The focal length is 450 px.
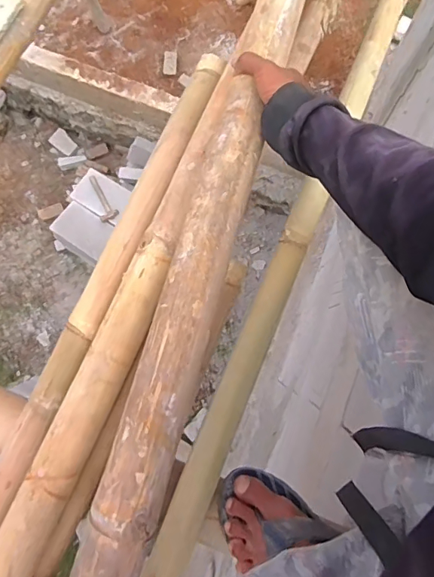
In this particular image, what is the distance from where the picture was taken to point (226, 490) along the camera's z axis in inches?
24.48

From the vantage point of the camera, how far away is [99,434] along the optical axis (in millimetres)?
554

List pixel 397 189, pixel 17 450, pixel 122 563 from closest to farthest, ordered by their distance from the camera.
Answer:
pixel 397 189 → pixel 122 563 → pixel 17 450

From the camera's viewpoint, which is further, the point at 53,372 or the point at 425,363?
the point at 53,372

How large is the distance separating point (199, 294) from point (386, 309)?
19.1 centimetres

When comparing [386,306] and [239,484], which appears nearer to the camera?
[386,306]

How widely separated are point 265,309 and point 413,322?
23.4 cm

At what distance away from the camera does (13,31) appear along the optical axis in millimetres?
707

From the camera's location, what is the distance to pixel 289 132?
17.71 inches

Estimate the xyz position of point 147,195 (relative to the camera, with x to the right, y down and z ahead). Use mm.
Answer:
(-98, -132, 624)

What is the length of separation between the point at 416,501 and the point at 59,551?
0.42 m

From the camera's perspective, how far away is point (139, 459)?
1.450 feet

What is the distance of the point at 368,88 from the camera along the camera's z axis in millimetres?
661

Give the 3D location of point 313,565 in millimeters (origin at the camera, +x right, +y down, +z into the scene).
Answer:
(75, 212, 365)

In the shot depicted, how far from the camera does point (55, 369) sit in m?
0.61

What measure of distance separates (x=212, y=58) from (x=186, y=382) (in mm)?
480

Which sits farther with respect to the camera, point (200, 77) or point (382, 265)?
point (200, 77)

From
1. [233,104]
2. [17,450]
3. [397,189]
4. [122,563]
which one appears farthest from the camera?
[17,450]

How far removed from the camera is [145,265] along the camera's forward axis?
56.4 centimetres

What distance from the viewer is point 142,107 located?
2632 millimetres

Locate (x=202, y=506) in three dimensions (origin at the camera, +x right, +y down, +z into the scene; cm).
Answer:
(-1.7, 27.0, 59.0)

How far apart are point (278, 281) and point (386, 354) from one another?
0.21 m

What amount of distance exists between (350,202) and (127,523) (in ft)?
1.19
